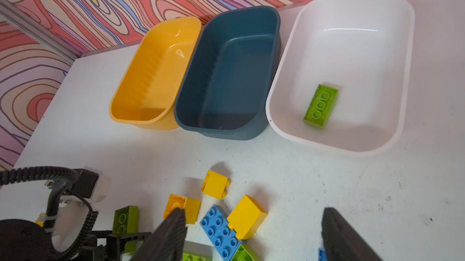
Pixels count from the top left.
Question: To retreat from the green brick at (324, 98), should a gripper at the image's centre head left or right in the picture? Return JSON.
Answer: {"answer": "left"}

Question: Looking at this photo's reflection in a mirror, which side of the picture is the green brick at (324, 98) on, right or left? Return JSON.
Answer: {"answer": "left"}

